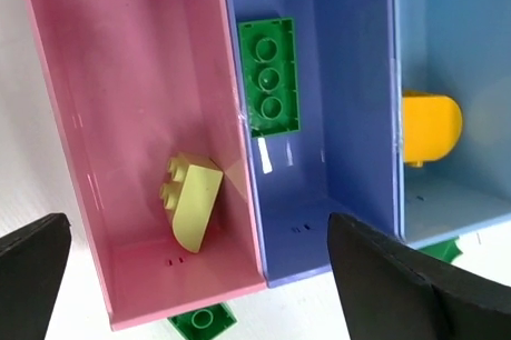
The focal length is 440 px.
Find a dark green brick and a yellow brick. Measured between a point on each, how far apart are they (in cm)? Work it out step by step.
Dark green brick: pixel (266, 76), depth ≈ 24.3 cm
Yellow brick: pixel (430, 128), depth ≈ 25.0 cm
Difference in the image plane ≈ 9.9 cm
Depth difference = 25.0 − 24.3 = 0.7 cm
Distance = √(difference in the image plane² + depth difference²) = √(9.9² + 0.7²) = 9.9 cm
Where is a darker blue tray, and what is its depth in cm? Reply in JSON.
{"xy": [343, 70], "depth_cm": 23.2}
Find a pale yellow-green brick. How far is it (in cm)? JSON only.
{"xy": [192, 197], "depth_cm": 22.7}
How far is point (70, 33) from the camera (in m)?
0.22
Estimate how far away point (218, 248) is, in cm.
23.9
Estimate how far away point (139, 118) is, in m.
0.24
